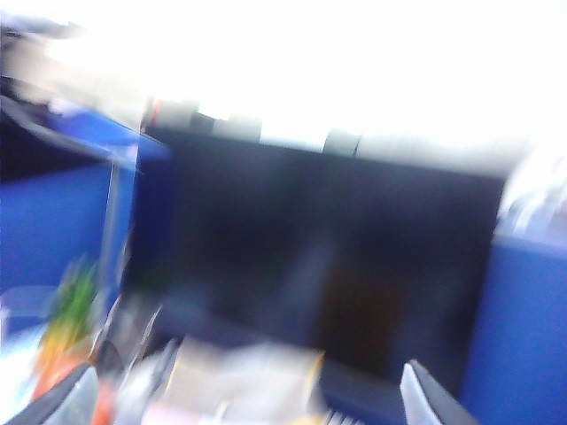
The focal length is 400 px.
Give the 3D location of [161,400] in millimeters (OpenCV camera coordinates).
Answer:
(-113, 168, 359)

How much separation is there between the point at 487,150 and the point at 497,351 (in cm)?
30.5

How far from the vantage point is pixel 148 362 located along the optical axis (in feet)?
2.811

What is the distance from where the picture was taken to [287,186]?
25.10 inches

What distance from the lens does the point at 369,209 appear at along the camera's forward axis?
1.933 feet

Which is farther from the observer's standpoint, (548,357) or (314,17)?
(314,17)

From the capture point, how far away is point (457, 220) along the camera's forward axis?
0.546m

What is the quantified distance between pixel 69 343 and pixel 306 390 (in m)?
0.526

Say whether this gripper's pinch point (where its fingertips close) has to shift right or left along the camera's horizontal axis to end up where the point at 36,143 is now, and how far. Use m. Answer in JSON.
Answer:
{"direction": "left", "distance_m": 0.175}

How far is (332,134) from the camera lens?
73.5cm

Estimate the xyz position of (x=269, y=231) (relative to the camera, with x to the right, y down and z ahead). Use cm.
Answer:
(-3.1, 3.3, 65.4)

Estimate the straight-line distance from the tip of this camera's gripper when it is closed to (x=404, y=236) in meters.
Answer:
0.507

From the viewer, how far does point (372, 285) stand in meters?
0.593

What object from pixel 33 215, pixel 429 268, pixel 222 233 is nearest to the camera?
pixel 429 268

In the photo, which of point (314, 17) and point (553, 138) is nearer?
point (553, 138)

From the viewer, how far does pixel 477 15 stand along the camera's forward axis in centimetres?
66.0

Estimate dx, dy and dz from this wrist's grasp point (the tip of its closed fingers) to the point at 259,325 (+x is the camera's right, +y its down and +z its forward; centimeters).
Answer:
(-4.0, 15.3, 57.3)

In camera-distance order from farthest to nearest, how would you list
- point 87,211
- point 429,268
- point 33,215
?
point 87,211, point 33,215, point 429,268

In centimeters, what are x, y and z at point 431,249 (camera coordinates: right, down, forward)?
(19.9, 5.3, 56.0)

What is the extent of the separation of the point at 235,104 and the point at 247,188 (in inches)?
8.65

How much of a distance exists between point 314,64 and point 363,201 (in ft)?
1.008

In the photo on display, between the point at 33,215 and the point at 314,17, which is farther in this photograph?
the point at 33,215

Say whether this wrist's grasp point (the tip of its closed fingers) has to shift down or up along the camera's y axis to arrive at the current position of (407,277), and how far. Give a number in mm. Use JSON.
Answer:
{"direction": "down", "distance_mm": 57}

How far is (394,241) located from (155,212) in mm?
433

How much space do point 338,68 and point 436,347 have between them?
19.45 inches

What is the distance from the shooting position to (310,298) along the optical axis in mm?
632

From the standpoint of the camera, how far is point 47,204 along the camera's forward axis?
2.785ft
